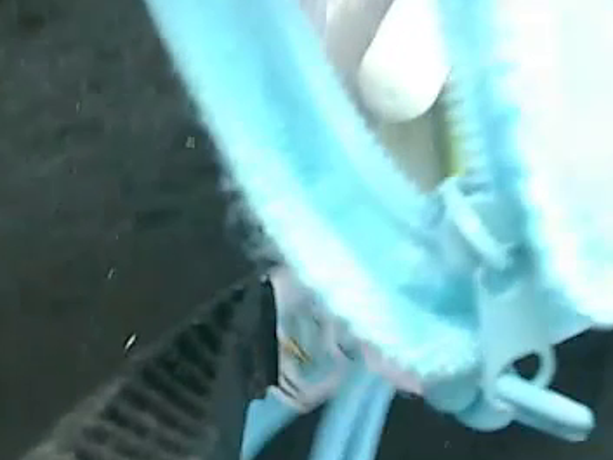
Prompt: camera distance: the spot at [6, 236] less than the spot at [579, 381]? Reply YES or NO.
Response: YES

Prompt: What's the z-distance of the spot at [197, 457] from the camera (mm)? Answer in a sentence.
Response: From the lens, the spot at [197, 457] is about 96 mm away.

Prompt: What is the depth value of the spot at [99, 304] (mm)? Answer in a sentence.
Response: From the lens, the spot at [99, 304] is about 210 mm away.

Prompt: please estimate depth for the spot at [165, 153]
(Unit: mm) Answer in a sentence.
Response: The range from the camera to the spot at [165, 153] is 225 mm.

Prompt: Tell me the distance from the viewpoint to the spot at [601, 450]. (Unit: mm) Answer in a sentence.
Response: The spot at [601, 450] is at a depth of 241 mm.

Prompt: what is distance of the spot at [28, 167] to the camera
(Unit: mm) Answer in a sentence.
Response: In this image, the depth of the spot at [28, 167] is roughly 214 mm.

